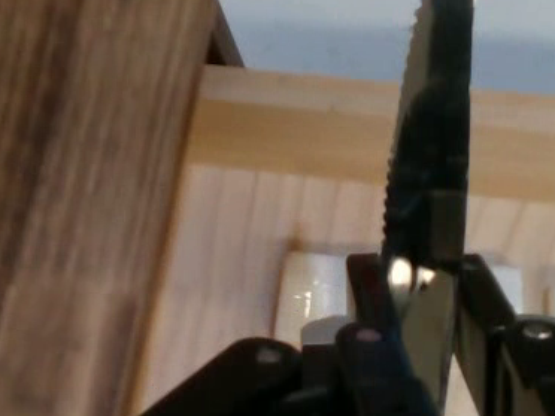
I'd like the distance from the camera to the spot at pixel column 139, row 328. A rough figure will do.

31 cm

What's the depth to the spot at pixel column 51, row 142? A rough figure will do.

33 cm

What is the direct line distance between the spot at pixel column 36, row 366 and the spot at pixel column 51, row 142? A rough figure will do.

8 cm

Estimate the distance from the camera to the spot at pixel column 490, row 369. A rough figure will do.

15 cm

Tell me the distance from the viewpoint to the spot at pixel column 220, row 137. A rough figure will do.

40 cm

